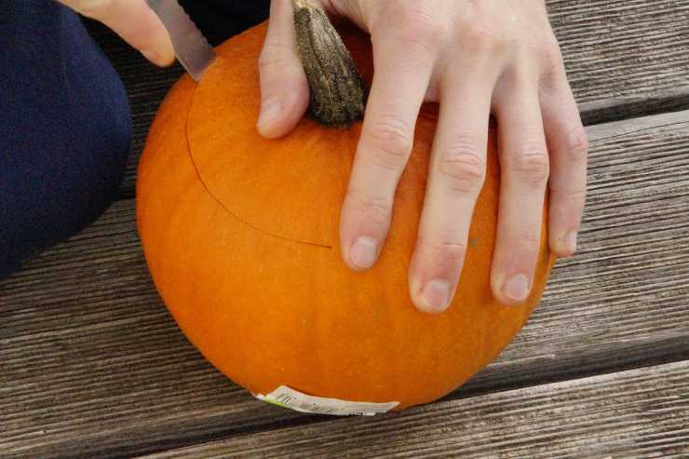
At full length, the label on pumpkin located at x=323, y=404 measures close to 6.2 cm.
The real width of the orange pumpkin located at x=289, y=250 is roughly 16.7 cm.
